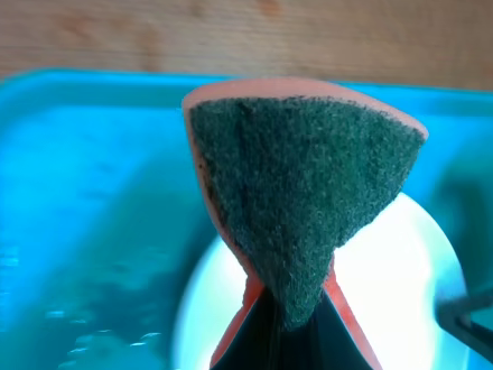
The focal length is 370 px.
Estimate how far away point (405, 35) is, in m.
0.271
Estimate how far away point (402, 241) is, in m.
0.248
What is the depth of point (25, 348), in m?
0.177
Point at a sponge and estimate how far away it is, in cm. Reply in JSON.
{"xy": [309, 157], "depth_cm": 7.5}
